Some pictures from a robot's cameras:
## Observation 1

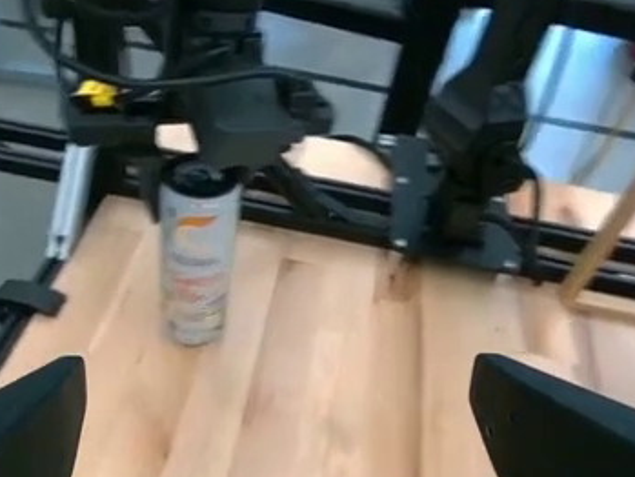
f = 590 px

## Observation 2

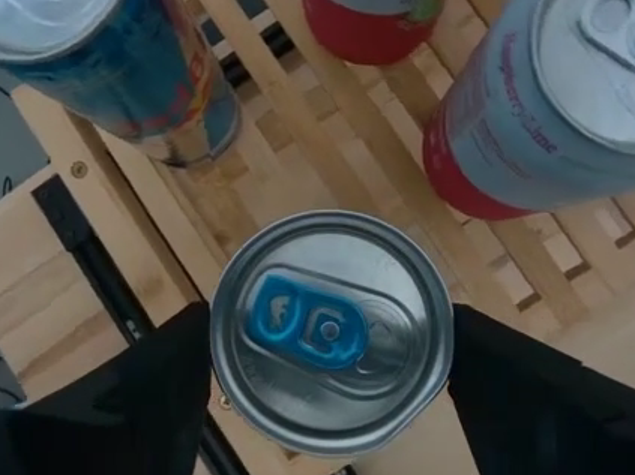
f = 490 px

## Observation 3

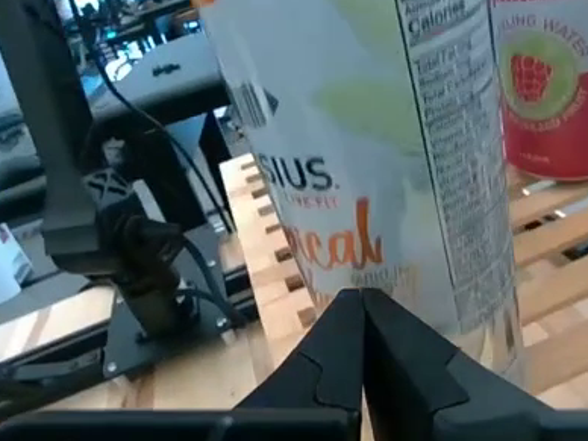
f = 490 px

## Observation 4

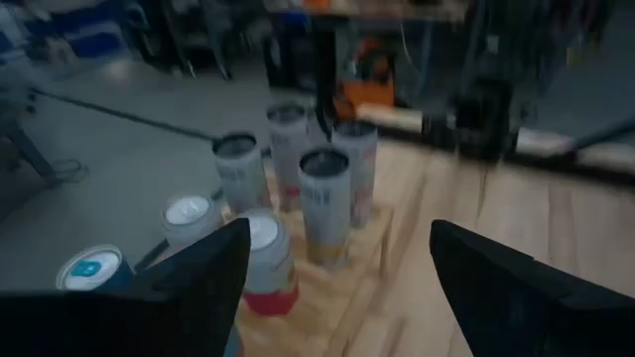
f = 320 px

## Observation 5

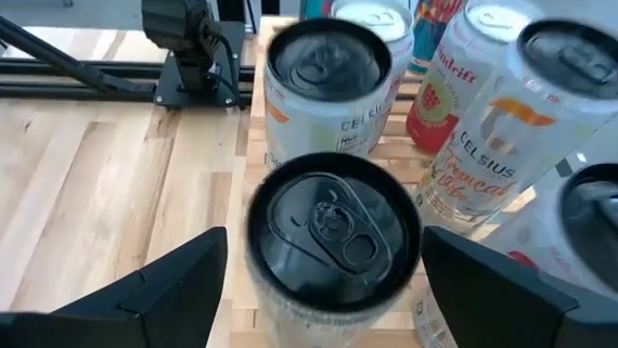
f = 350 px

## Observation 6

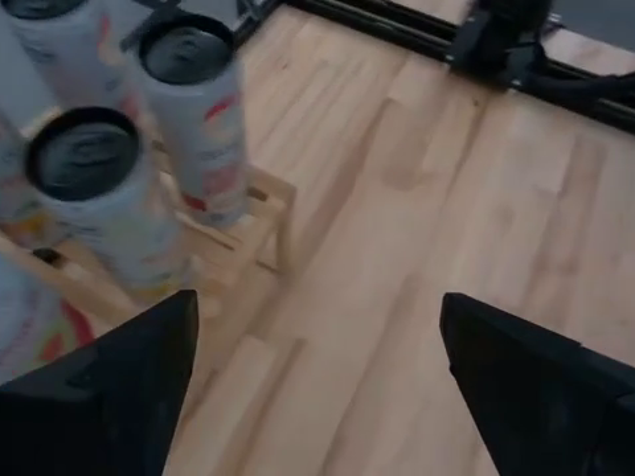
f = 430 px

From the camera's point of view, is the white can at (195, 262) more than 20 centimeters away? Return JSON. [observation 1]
{"value": true}
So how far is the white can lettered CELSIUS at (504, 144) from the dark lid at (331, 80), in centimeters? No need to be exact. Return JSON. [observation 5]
{"value_cm": 10}
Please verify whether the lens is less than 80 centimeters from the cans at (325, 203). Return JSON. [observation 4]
{"value": true}
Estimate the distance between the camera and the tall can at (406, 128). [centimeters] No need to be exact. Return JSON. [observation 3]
{"value_cm": 9}
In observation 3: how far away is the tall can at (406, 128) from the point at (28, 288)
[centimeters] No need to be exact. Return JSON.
{"value_cm": 281}
